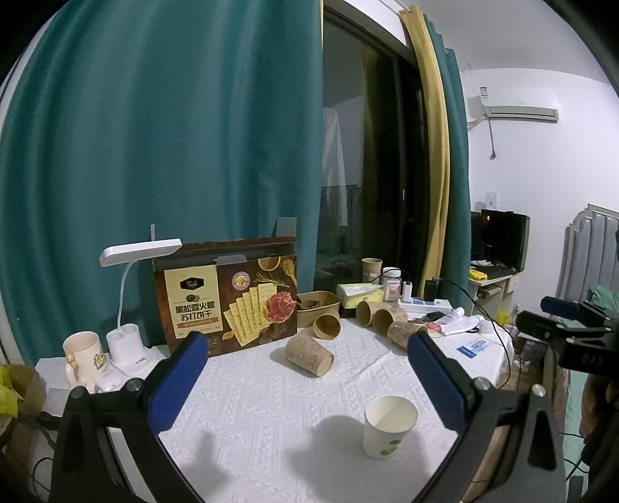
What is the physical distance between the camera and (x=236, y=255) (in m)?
0.487

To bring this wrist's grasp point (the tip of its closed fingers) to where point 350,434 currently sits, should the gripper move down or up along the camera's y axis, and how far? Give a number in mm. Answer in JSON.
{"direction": "down", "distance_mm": 231}

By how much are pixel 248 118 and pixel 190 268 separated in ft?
1.386

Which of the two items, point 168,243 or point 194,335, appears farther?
point 168,243

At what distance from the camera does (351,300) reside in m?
0.677

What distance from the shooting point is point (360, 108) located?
1.316 meters

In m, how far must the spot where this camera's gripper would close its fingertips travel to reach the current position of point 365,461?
0.282

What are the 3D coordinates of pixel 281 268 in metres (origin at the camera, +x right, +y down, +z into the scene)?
(-0.060, 0.011, 0.555)

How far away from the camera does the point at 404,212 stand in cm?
123.2

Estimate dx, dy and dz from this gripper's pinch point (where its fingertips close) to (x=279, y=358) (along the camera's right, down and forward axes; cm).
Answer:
(-6.1, 18.0, 37.8)

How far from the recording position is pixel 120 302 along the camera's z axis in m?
0.390

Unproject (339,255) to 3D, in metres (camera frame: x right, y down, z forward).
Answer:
(0.213, -0.053, 1.561)

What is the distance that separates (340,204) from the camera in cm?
154.9

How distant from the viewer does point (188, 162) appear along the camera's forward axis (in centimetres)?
47.3

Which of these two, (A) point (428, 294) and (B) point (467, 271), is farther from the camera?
(B) point (467, 271)

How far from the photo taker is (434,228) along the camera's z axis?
106.3 centimetres

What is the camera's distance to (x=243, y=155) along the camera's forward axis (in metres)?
0.573

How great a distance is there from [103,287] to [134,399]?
54.5 cm

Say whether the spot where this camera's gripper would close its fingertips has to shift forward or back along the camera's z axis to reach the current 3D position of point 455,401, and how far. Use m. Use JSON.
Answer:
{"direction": "back", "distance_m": 0.071}

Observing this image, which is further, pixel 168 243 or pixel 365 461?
pixel 168 243

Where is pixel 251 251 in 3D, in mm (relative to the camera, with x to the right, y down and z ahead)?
(-120, -27, 507)

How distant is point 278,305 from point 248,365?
16.3 cm

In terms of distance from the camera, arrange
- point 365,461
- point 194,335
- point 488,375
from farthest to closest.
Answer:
1. point 488,375
2. point 365,461
3. point 194,335

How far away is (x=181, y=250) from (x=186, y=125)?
1.003 ft

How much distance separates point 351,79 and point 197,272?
162.3 centimetres

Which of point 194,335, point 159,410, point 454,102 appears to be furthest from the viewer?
point 454,102

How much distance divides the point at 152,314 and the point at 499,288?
1893mm
